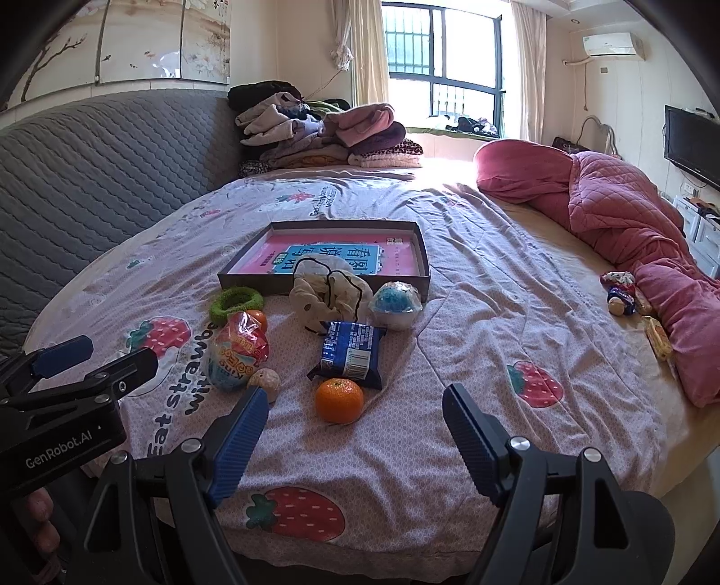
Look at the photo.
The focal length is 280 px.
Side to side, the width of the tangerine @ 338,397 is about 1.6 inches.
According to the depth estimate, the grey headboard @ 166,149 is 29.5 inches from the camera.
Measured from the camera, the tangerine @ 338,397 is 8.4 inches away.
